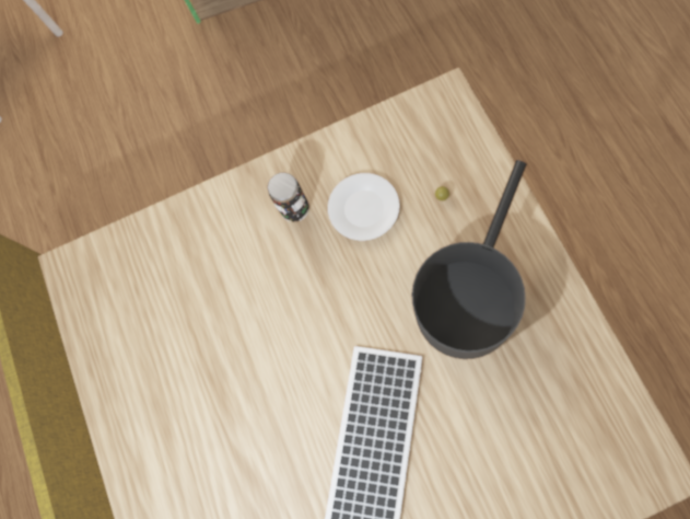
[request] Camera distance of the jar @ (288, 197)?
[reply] 1198 mm
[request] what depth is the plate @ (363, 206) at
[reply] 1299 mm
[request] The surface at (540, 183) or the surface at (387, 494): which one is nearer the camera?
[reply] the surface at (387, 494)
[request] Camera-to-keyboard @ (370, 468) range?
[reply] 1144 mm
